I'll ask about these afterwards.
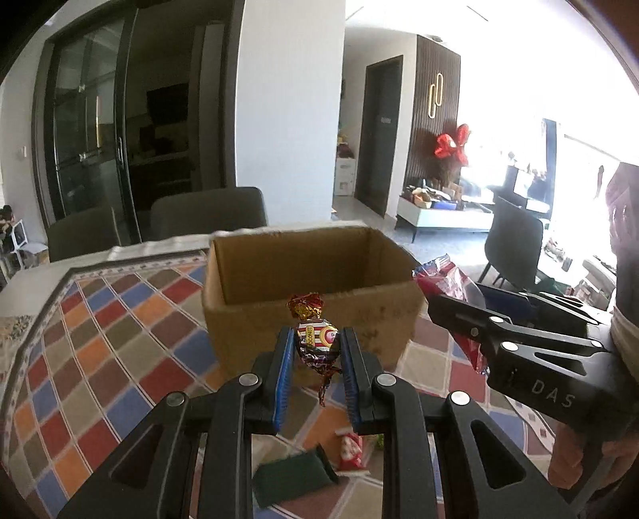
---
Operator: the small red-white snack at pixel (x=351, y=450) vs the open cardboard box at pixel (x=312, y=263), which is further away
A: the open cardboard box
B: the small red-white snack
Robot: A
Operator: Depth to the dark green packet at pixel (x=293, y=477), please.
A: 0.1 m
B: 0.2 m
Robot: B
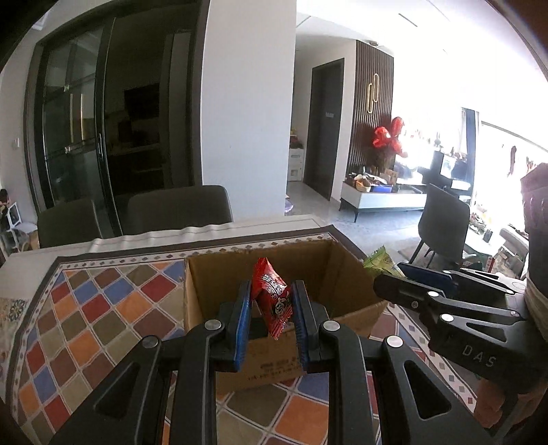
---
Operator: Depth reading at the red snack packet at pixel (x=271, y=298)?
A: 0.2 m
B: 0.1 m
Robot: B
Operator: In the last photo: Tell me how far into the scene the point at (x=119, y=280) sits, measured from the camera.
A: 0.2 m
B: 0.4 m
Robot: B
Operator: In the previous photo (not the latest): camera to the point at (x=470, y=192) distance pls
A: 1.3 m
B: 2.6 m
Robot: B
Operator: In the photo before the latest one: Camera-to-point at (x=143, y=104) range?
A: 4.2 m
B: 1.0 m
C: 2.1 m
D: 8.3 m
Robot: C
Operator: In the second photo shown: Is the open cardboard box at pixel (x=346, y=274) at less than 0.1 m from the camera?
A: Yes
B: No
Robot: B
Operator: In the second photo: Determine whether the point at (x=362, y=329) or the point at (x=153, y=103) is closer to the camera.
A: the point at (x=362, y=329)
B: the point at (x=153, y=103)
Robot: A
